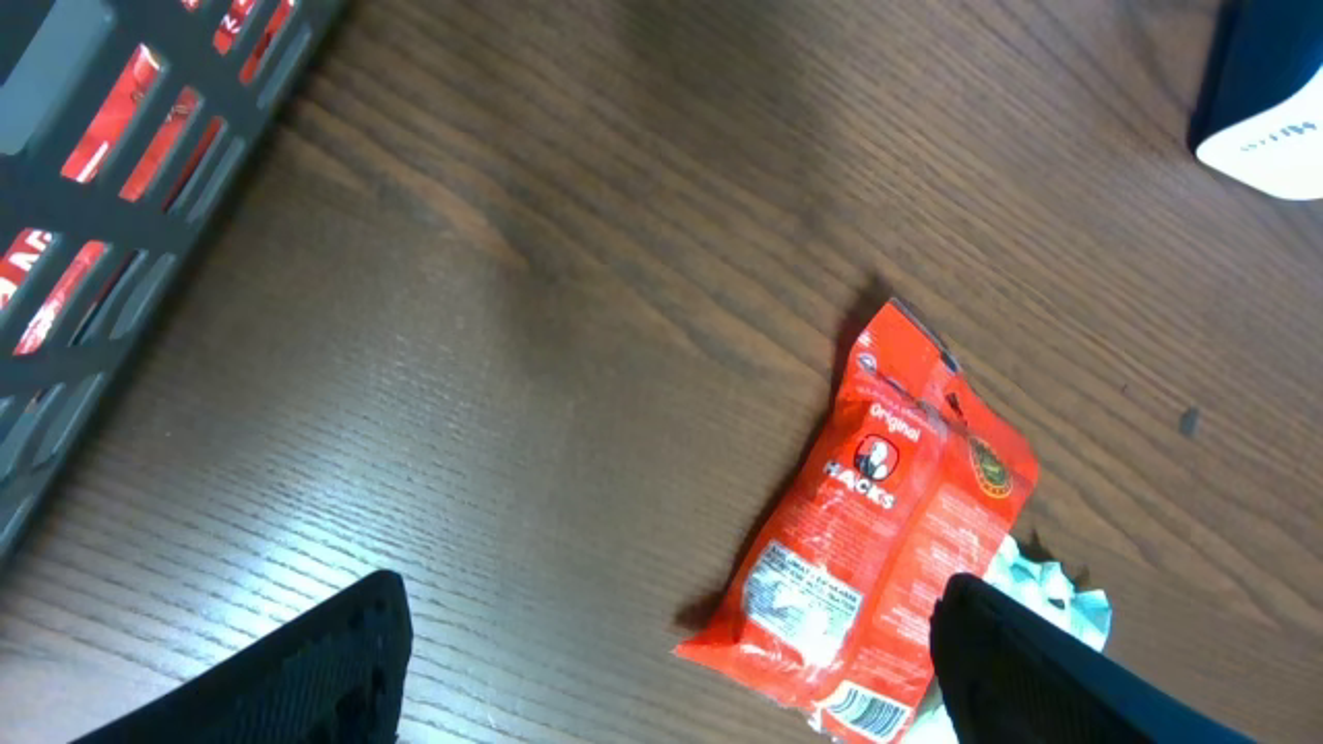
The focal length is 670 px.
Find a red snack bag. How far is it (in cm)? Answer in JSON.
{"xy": [898, 509], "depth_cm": 26.3}
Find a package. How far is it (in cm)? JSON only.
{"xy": [139, 73], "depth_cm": 11.5}
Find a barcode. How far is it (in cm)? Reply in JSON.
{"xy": [860, 709], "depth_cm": 26.9}
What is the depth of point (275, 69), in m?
0.177
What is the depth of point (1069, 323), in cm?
32.4
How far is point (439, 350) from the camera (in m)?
0.247
